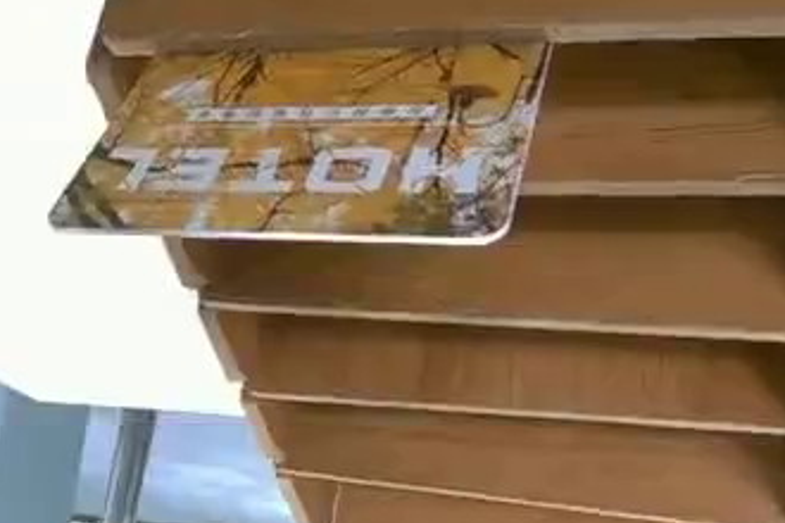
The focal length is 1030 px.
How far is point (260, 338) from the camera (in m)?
0.200
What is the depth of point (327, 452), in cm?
21.2
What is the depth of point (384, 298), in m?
0.171
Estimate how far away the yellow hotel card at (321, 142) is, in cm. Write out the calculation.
Real size: about 5.3 cm
Edges: (101, 142), (529, 142)
Apparent size = 529 - 101 = 428 px
Distance = focal length * real size / apparent size = 1030 * 5.3 / 428 = 12.8 cm
